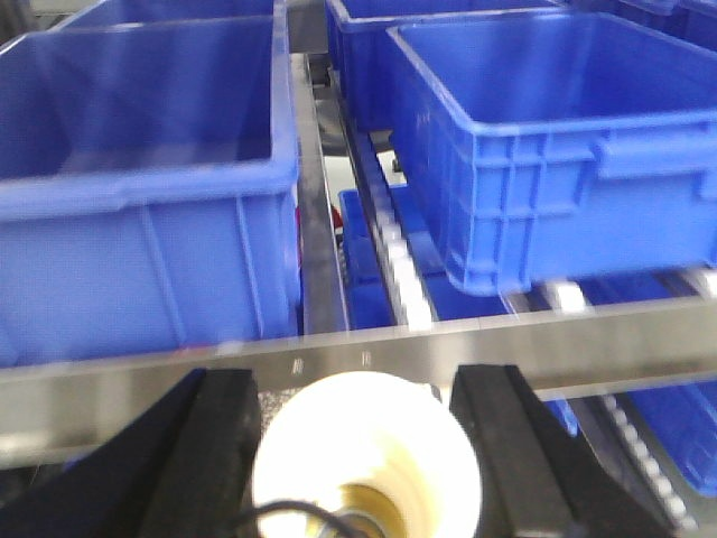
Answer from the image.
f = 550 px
If I'm looking through this camera, how far away is point <202, 61>?
Answer:
75.7 centimetres
What's the distance to the valve at <365, 453> from the camera position?
Answer:
11.2 centimetres
From where this photo was taken, how far away is point <147, 333>?
Answer:
44.4 centimetres
Determine the distance from point <157, 36> to the valve at <365, 453>.
Answer:
74.0 centimetres
Hey, which is nearer the camera, point <68, 424> or point <56, 31>?
Answer:
Point <68, 424>
What distance is point <159, 243> from the camera at?
Answer:
39.4 centimetres
